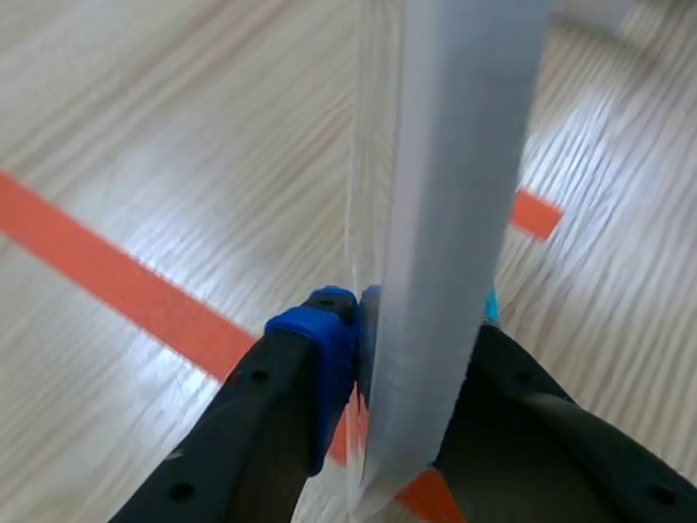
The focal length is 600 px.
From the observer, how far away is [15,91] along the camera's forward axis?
26.3 cm

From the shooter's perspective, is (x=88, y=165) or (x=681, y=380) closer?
(x=681, y=380)

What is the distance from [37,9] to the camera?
29.5 cm

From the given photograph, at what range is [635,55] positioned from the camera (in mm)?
296

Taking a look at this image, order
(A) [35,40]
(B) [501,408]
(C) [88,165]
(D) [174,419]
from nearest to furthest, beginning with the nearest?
(B) [501,408] < (D) [174,419] < (C) [88,165] < (A) [35,40]

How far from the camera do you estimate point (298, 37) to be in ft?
0.956

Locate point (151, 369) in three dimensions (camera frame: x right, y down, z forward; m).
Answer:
(-0.066, 0.036, 0.195)

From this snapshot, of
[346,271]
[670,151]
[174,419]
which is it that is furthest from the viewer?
[670,151]

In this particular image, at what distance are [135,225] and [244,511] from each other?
0.174 meters

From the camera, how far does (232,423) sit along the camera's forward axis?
8.3 cm

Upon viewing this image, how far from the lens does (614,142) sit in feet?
0.863

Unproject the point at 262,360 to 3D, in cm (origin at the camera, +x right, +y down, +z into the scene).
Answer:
(-1.5, 1.7, 10.1)

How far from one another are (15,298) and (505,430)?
0.601 feet

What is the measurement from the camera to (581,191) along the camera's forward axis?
9.71 inches

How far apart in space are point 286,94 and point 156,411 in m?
0.152

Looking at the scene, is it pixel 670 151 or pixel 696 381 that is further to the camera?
pixel 670 151

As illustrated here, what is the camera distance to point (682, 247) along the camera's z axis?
0.767 feet

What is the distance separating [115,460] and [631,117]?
254mm

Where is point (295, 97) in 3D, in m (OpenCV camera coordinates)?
(-0.024, -0.073, 0.268)

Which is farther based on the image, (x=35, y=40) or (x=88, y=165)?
(x=35, y=40)

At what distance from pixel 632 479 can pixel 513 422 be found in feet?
0.073

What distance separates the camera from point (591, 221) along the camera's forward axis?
239 millimetres

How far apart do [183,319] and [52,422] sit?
5.3 cm
